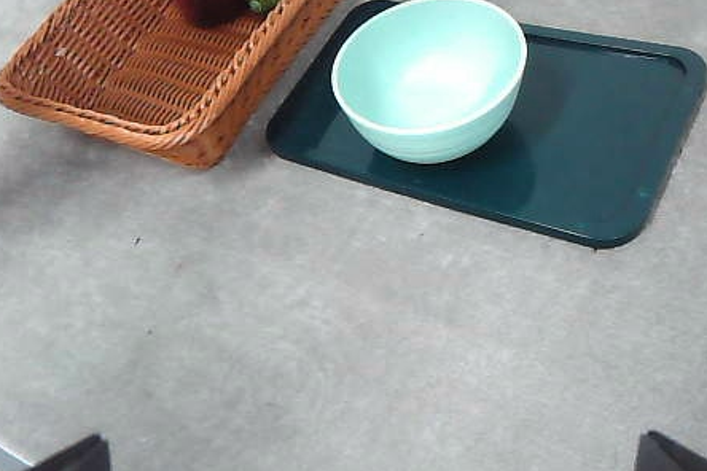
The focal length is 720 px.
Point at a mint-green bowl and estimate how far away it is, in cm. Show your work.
Position in the image: (429, 75)
Endpoints: (367, 139), (499, 7)
Span in the image = √((499 - 367)² + (139 - 7)²) = 187 px
Real span ≈ 12.1 cm
Distance = focal length × real span / span in the image = 720 × 12.1 / 187 = 46.6 cm
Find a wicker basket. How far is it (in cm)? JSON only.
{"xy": [113, 67], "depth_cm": 57.6}
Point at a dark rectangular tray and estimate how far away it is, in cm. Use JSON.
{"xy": [577, 166], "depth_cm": 44.4}
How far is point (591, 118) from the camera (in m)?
0.462
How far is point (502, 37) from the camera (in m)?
0.454
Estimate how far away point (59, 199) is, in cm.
52.8
